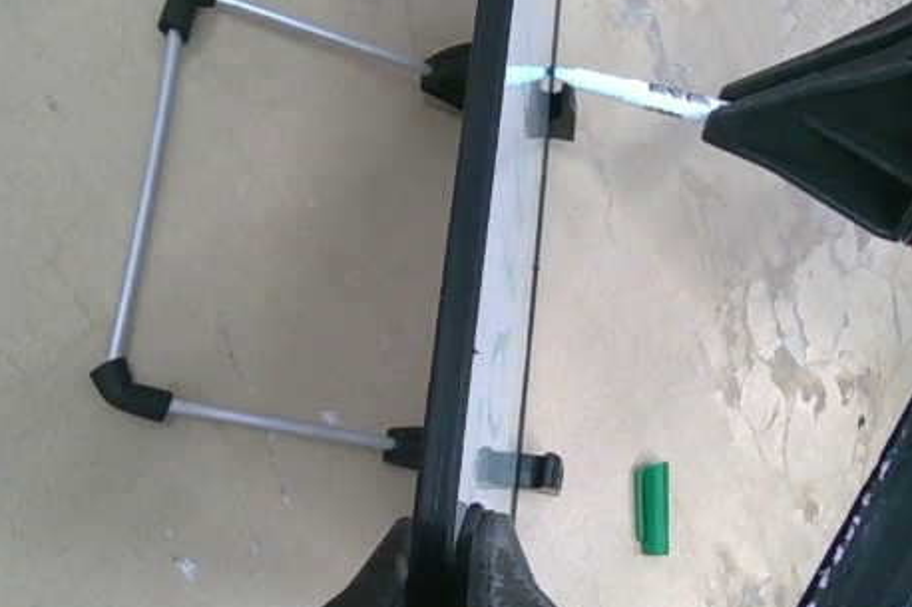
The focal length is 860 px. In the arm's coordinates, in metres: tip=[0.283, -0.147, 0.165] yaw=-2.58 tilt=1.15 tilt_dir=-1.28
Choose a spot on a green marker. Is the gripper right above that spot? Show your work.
Green marker: at (654, 472)
Going straight down, the gripper lands at: (230, 566)
Error right in the image ~ 0.185 m
Error up in the image ~ 0.046 m
Image right, in the arm's axes = (cos(yaw), sin(yaw)) = (cos(-2.58), sin(-2.58)) = (-0.846, -0.533)
Image up, in the arm's axes = (-sin(yaw), cos(yaw)) = (0.533, -0.846)
Move = error right * image right + error up * image up = 0.185 * (-0.846, -0.533) + 0.046 * (0.533, -0.846) = (-0.132, -0.138) m
Target = tip + move = (0.283, -0.147) + (-0.132, -0.138) = (0.151, -0.285) m
Length of the move = sqrt((-0.132)**2 + (-0.138)**2) = 0.191 m
Lined up (within 0.02 m)? 0.191 >= 0.02, so no
